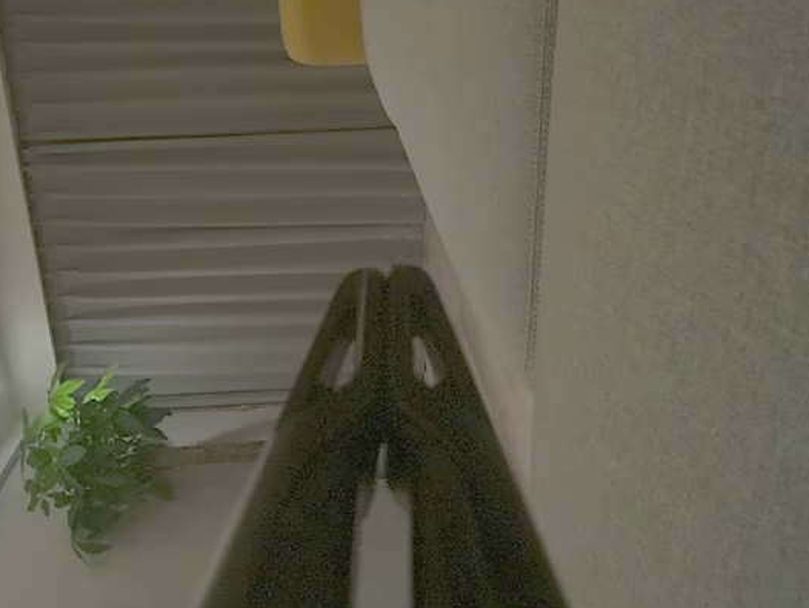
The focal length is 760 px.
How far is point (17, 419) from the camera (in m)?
4.272
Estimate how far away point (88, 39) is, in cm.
368.7
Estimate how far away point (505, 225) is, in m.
0.642
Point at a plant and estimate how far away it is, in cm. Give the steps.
Pixel: (93, 436)
Edge pixels: (94, 386), (100, 552)
Size in pixels = √((100 - 94)² + (552 - 386)²) = 166 px
Actual size ≈ 74.7 cm
Distance from the camera = focal length · actual size / size in pixels = 760 · 74.7 / 166 = 342.0 cm
